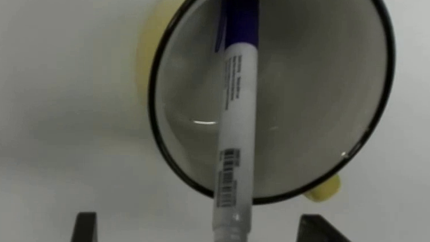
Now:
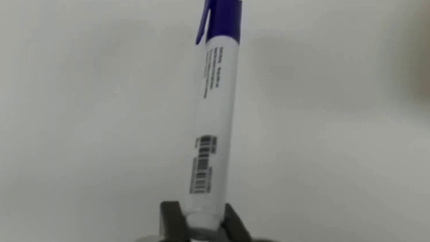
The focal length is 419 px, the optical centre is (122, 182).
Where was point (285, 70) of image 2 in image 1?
out of view
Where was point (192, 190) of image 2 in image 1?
moved
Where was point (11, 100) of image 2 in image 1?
out of view
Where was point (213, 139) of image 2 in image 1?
moved
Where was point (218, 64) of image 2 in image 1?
moved
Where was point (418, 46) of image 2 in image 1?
[97, 72]
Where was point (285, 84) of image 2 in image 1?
out of view
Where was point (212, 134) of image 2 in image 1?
moved
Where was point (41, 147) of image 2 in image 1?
out of view
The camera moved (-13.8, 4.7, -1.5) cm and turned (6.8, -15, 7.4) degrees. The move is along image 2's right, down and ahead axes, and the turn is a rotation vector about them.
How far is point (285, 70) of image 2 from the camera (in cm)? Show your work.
In image 1: out of view, so can't triangulate
Depth by eye: about 26.7 cm
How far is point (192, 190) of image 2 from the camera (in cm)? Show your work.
In image 1: it moved, so can't triangulate
Depth by eye: about 16.2 cm
